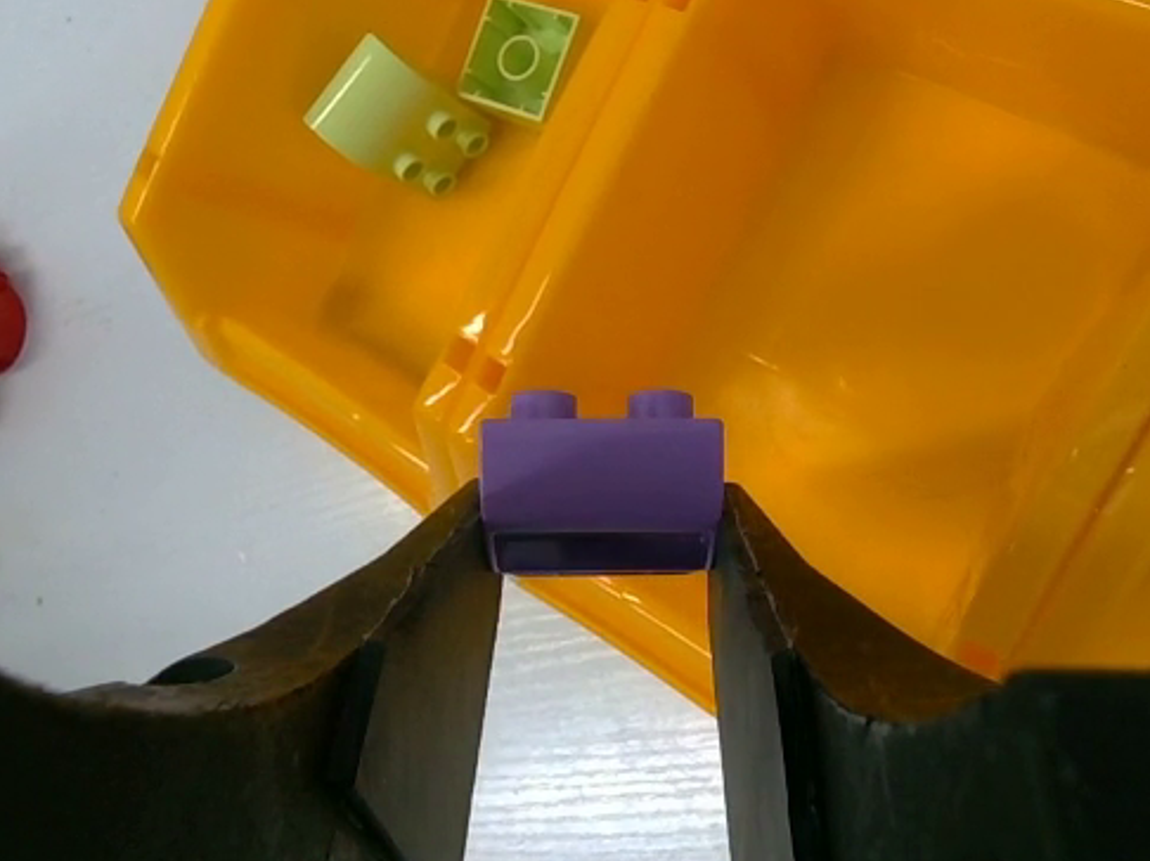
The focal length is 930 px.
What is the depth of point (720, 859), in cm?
25.3
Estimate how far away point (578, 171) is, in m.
0.193
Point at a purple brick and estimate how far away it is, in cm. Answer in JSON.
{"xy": [597, 483], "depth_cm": 12.4}
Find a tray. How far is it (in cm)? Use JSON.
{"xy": [289, 301], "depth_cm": 29.9}
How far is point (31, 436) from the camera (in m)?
0.365
